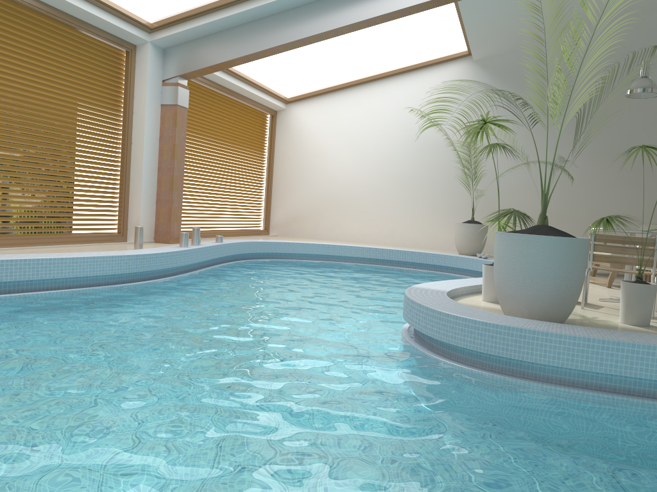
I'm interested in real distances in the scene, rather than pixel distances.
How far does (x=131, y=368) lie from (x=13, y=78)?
540 cm

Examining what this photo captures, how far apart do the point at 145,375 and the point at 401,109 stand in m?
10.7

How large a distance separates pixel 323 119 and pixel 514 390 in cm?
1082

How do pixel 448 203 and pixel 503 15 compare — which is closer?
pixel 503 15

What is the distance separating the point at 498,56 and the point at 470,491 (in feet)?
38.1

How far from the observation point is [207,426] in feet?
8.09

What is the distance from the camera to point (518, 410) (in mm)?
2972

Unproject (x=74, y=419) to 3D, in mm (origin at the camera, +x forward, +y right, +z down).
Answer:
(2447, -1091, 746)

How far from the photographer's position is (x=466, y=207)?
12419 millimetres

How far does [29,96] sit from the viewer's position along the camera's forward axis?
7.15 m

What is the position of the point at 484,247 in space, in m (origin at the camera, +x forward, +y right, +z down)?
(12.32, 3.38, 0.03)

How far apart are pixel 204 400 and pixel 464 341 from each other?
1.78 m

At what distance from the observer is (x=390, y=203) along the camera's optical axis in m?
12.9

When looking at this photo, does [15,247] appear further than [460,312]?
Yes

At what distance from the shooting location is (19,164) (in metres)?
7.17

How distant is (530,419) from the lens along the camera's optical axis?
2.85 meters

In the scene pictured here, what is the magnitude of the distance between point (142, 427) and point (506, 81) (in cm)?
1150

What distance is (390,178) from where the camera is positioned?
42.4ft

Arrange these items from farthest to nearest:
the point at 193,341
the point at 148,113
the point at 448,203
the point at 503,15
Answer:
the point at 448,203 > the point at 503,15 > the point at 148,113 > the point at 193,341

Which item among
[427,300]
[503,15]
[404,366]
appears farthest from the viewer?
[503,15]

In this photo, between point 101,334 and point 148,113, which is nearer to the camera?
point 101,334

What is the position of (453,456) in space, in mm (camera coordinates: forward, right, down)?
(2339, 516, 866)

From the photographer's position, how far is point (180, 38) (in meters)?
8.64
